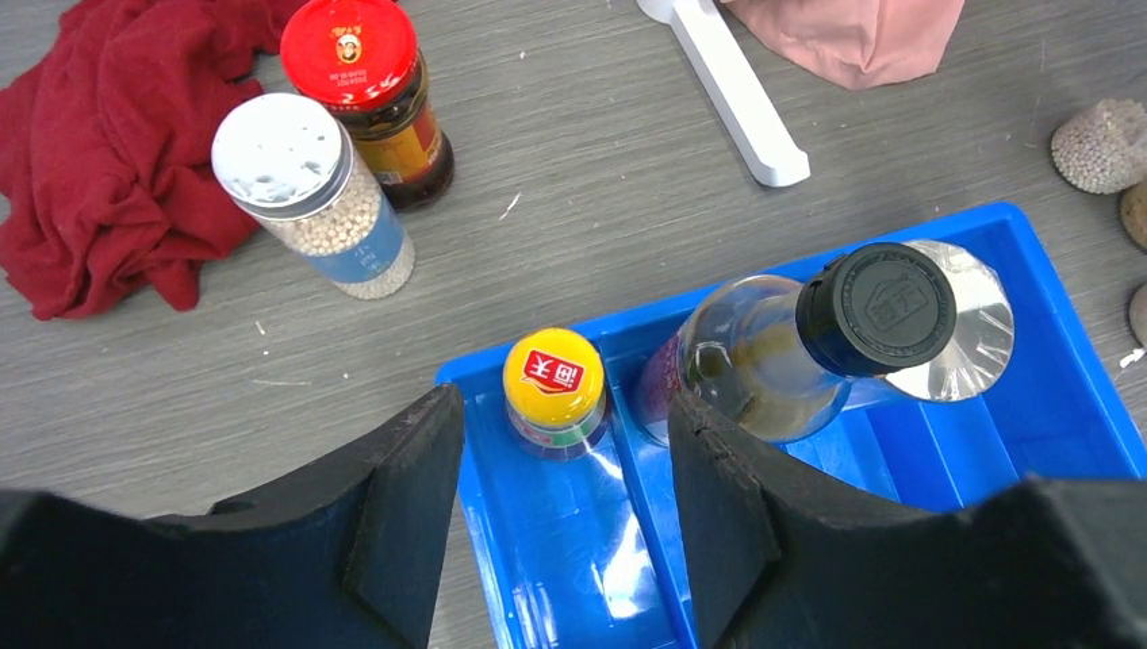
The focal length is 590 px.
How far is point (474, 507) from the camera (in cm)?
28.8
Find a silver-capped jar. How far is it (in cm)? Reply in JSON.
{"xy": [292, 175], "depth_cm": 25.3}
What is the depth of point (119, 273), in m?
0.344
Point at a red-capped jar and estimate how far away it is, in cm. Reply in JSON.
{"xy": [352, 57], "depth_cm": 28.1}
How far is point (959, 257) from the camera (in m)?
0.244
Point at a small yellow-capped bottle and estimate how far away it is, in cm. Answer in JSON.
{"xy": [551, 372], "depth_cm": 19.2}
